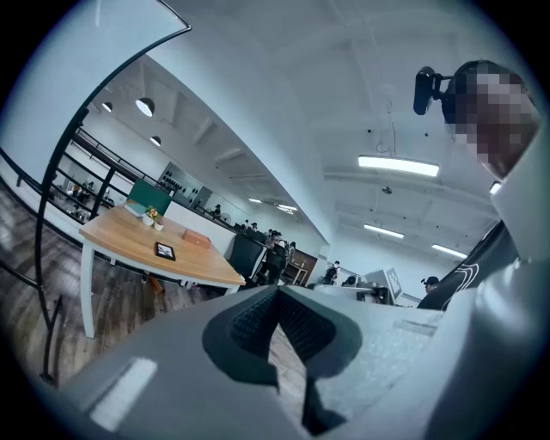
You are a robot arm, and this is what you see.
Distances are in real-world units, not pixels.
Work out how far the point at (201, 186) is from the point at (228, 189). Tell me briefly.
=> Roughly 1.34 m.
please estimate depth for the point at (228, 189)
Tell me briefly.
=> Roughly 6.30 m.
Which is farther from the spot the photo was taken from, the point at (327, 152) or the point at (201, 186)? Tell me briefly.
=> The point at (201, 186).
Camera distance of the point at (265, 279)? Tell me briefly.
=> 2.08 m from the camera.
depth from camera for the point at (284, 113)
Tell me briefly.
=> Maybe 2.02 m.
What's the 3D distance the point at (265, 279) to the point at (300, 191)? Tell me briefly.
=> Close to 1.97 m.
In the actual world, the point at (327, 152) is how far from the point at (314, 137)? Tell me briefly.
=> Roughly 0.50 m.
